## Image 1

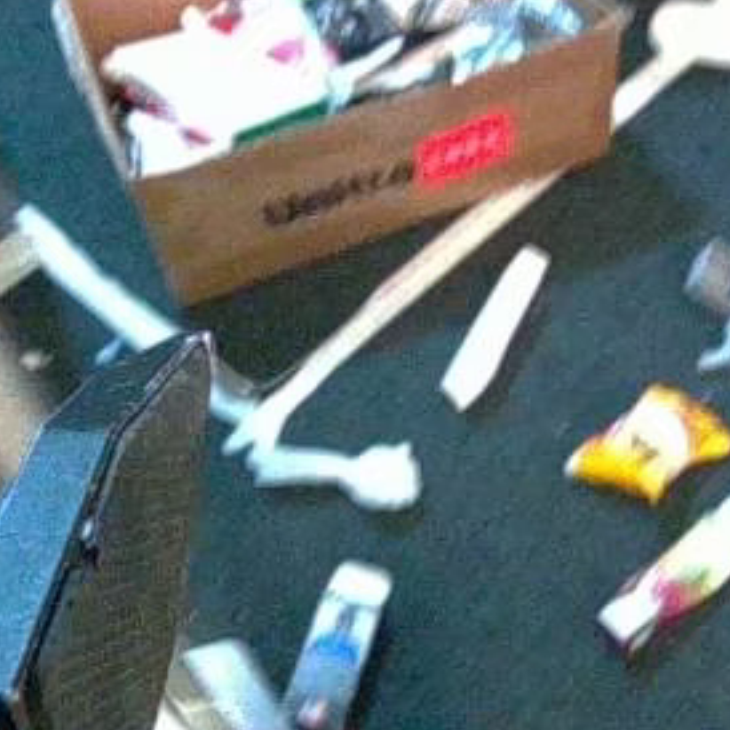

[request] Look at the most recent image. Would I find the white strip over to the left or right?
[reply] right
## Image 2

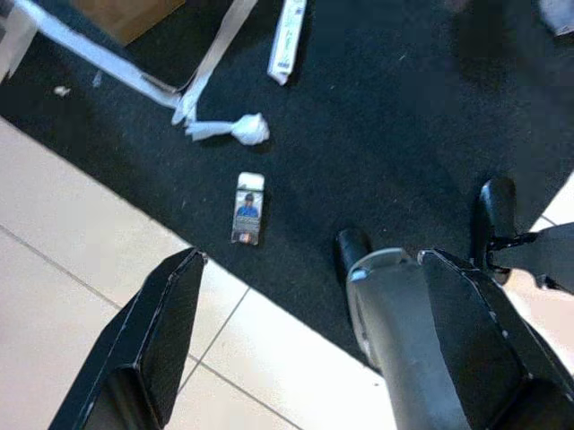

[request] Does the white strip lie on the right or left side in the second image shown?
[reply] left
